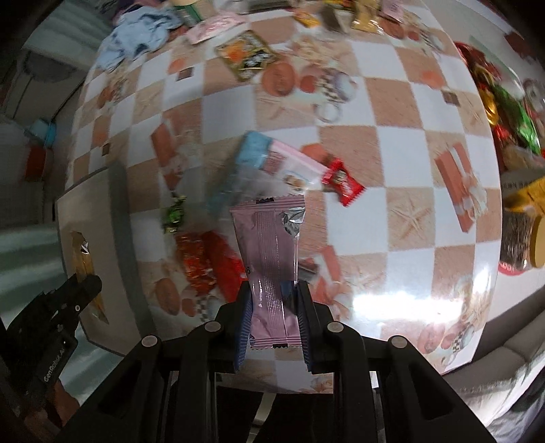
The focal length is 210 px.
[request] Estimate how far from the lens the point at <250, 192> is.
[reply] About 19.7 cm.
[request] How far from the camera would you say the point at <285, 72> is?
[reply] About 18.5 cm.
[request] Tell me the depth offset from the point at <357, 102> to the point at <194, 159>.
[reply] About 3.5 cm.
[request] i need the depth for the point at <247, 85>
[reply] About 19.3 cm.
